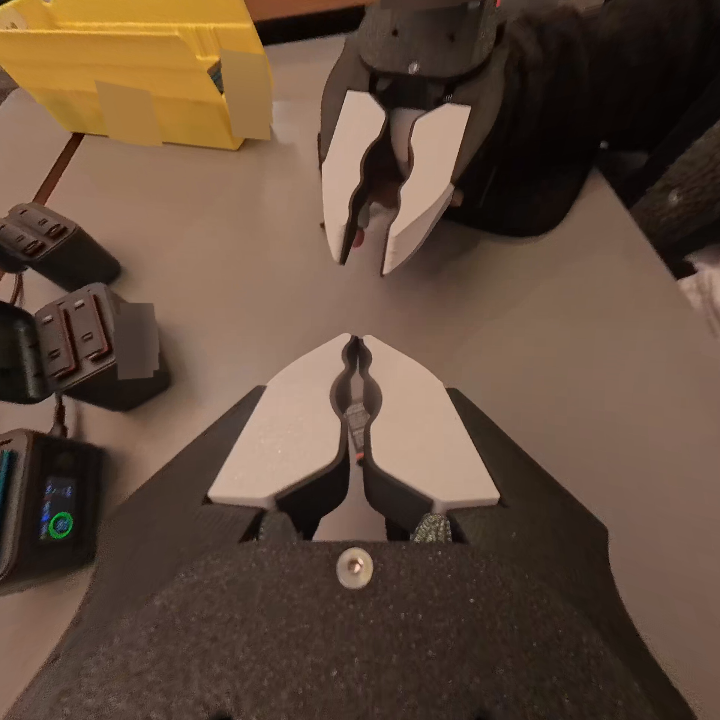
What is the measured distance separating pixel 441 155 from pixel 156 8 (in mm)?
418

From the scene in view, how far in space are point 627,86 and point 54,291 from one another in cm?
51.9

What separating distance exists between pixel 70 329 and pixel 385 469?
0.229m

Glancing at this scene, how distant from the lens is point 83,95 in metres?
0.345

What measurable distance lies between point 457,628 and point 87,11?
632 mm

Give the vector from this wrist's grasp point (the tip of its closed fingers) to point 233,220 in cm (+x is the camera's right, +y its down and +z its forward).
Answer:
(-12.5, -13.0, 15.8)

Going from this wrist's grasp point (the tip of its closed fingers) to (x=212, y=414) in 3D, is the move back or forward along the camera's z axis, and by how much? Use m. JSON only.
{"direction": "forward", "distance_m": 0.069}

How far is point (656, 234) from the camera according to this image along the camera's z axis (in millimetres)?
255

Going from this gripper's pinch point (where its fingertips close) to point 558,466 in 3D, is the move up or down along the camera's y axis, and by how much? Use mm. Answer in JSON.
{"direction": "down", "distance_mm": 72}

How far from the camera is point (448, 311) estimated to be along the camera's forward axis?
23.4 cm

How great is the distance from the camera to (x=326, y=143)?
16.7 centimetres

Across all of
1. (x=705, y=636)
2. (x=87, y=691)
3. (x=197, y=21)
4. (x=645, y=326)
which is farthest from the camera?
(x=197, y=21)

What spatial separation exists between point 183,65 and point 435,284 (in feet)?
1.023

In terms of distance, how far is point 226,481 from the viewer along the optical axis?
66mm

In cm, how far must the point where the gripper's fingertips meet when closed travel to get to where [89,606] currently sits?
11.5

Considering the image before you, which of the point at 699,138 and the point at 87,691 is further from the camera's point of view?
the point at 699,138

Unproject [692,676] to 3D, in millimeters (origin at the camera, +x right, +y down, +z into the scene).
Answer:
(150, 143, 136)

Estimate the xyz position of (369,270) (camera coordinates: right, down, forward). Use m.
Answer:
(0.008, -0.077, 0.258)

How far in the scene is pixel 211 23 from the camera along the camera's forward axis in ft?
1.067

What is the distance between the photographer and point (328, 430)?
0.079 m

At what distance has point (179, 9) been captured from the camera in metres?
0.323

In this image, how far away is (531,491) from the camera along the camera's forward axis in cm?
6.6

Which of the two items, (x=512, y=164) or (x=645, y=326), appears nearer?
(x=645, y=326)

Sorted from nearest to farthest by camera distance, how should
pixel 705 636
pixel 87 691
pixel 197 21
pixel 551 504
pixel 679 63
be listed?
pixel 87 691 → pixel 551 504 → pixel 705 636 → pixel 679 63 → pixel 197 21

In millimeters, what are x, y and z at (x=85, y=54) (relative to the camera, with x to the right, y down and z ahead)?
(-271, -302, 298)

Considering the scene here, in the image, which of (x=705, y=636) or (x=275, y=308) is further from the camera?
(x=275, y=308)

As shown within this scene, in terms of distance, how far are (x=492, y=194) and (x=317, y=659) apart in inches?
12.40
